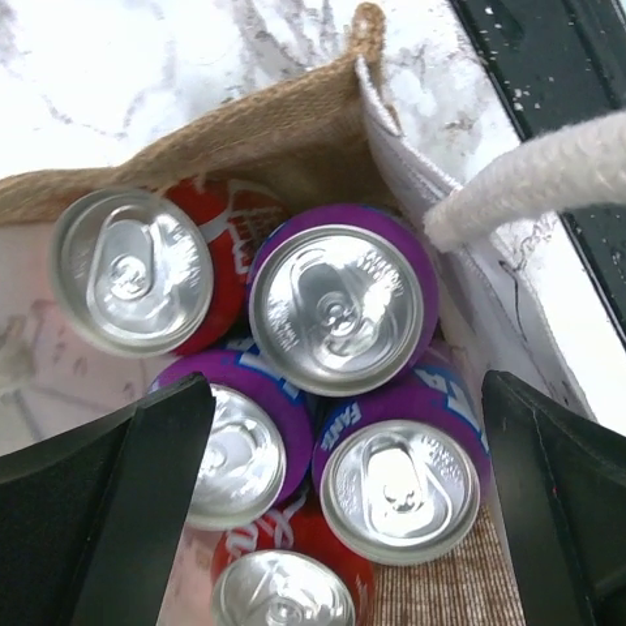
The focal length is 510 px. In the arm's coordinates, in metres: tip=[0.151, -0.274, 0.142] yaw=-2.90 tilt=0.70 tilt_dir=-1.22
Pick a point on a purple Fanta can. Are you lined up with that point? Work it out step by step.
Purple Fanta can: at (257, 455)
Where the gripper would land if lowered straight down: (352, 368)
Error right in the picture ≈ -0.033 m
Error up in the picture ≈ -0.031 m
Picture right, in the arm's axes = (cos(yaw), sin(yaw)) = (cos(-2.90), sin(-2.90)) = (-0.971, -0.239)
Picture up, in the arm's axes = (-sin(yaw), cos(yaw)) = (0.239, -0.971)
Move = error right × picture right + error up × picture up = -0.033 × (-0.971, -0.239) + (-0.031) × (0.239, -0.971) = (0.025, 0.038) m
Target = tip + move = (0.151, -0.274) + (0.025, 0.038) = (0.176, -0.236) m
Length of the move = √(0.025² + 0.038²) = 0.045 m
Lined up (within 0.02 m)? 0.045 ≥ 0.02, so no
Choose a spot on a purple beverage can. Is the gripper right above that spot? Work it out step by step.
Purple beverage can: at (344, 287)
Where the gripper would land if lowered straight down: (352, 368)
Error right in the picture ≈ -0.002 m
Error up in the picture ≈ 0.026 m
Picture right, in the arm's axes = (cos(yaw), sin(yaw)) = (cos(-2.90), sin(-2.90)) = (-0.971, -0.239)
Picture up, in the arm's axes = (-sin(yaw), cos(yaw)) = (0.239, -0.971)
Move = error right × picture right + error up × picture up = -0.002 × (-0.971, -0.239) + 0.026 × (0.239, -0.971) = (0.008, -0.025) m
Target = tip + move = (0.151, -0.274) + (0.008, -0.025) = (0.159, -0.299) m
Length of the move = √(0.008² + (-0.025)²) = 0.026 m
Lined up (within 0.02 m)? 0.026 ≥ 0.02, so no
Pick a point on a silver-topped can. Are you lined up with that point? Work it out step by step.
Silver-topped can: at (129, 257)
Where the gripper would land if lowered straight down: (352, 368)
Error right in the picture ≈ -0.068 m
Error up in the picture ≈ 0.036 m
Picture right, in the arm's axes = (cos(yaw), sin(yaw)) = (cos(-2.90), sin(-2.90)) = (-0.971, -0.239)
Picture up, in the arm's axes = (-sin(yaw), cos(yaw)) = (0.239, -0.971)
Move = error right × picture right + error up × picture up = -0.068 × (-0.971, -0.239) + 0.036 × (0.239, -0.971) = (0.075, -0.019) m
Target = tip + move = (0.151, -0.274) + (0.075, -0.019) = (0.226, -0.293) m
Length of the move = √(0.075² + (-0.019)²) = 0.077 m
Lined up (within 0.02 m)? 0.077 ≥ 0.02, so no
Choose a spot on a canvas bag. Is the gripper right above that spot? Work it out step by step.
Canvas bag: at (295, 137)
Where the gripper would land if lowered straight down: (352, 368)
Error right in the picture ≈ -0.015 m
Error up in the picture ≈ 0.071 m
Picture right, in the arm's axes = (cos(yaw), sin(yaw)) = (cos(-2.90), sin(-2.90)) = (-0.971, -0.239)
Picture up, in the arm's axes = (-sin(yaw), cos(yaw)) = (0.239, -0.971)
Move = error right × picture right + error up × picture up = -0.015 × (-0.971, -0.239) + 0.071 × (0.239, -0.971) = (0.032, -0.065) m
Target = tip + move = (0.151, -0.274) + (0.032, -0.065) = (0.183, -0.339) m
Length of the move = √(0.032² + (-0.065)²) = 0.072 m
Lined up (within 0.02 m)? 0.072 ≥ 0.02, so no
